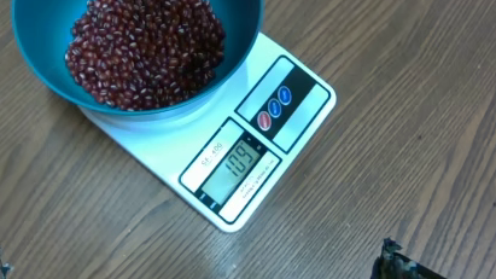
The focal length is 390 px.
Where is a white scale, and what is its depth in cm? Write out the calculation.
Pixel: (219, 146)
Edges: (156, 174), (269, 39)
Size in pixels = √((269 - 156)² + (174 - 39)²) = 176 px
True size ≈ 15.0 cm
Distance = focal length × true size / size in pixels = 390 × 15.0 / 176 = 33.2 cm
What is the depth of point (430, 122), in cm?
33.9
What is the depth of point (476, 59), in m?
0.357
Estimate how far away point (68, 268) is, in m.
0.306
